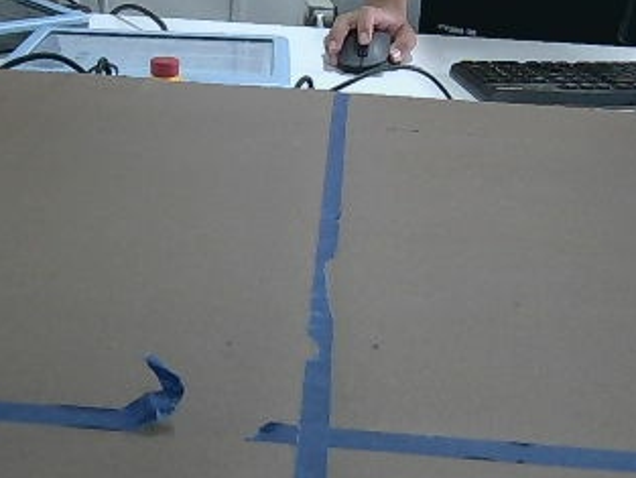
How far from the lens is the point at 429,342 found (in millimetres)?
363

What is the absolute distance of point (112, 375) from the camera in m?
0.33

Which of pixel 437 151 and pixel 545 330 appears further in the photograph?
pixel 437 151

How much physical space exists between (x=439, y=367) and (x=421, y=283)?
0.219ft

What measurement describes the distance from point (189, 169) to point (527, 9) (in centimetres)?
116.3

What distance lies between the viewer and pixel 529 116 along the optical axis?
64.4 centimetres

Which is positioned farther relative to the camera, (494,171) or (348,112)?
(348,112)

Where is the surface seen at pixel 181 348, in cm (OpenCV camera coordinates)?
(-5.1, 4.1, 34.8)

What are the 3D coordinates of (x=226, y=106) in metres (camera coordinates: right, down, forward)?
(-0.061, -0.088, 0.619)

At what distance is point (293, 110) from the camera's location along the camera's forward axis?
62.4 centimetres

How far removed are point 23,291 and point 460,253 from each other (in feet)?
0.64

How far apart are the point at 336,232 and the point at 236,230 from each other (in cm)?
4.8

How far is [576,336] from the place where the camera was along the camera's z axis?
1.234 ft

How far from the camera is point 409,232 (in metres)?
0.46

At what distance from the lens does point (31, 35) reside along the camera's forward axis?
3.487 ft

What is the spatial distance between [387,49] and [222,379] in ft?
2.79

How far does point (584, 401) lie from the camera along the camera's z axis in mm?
335

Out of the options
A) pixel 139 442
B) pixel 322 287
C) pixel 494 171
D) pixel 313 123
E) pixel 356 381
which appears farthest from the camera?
pixel 313 123

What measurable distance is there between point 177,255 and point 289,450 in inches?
5.69

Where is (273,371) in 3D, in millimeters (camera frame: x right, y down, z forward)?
(-16, 47, 338)

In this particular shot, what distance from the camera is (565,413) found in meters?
0.33

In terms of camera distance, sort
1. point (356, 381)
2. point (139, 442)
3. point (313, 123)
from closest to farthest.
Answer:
point (139, 442) < point (356, 381) < point (313, 123)

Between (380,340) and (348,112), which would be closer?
(380,340)
